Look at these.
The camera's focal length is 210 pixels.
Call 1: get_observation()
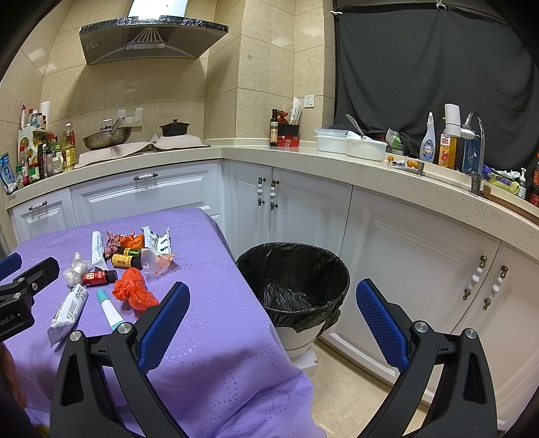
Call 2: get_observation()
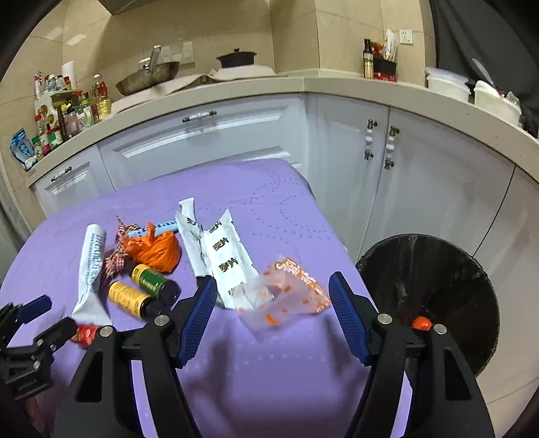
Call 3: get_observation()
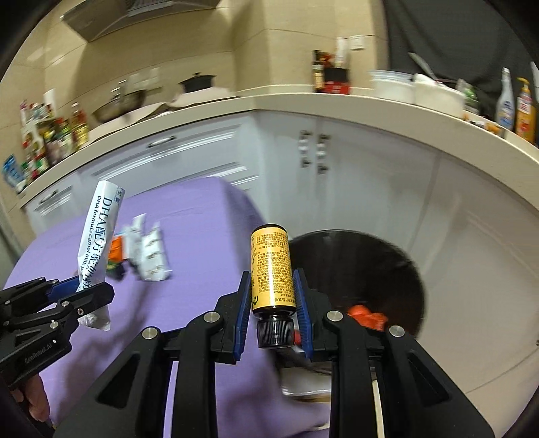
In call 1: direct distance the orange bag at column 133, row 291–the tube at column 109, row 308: 6.3 centimetres
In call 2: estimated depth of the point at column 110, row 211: 29.8 centimetres
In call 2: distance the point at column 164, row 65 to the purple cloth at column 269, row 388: 98.7 centimetres
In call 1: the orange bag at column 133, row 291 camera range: 21.4 centimetres
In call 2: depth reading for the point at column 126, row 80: 53.0 centimetres
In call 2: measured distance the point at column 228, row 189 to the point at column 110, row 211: 23.7 centimetres
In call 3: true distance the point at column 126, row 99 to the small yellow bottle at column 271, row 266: 101.3 centimetres
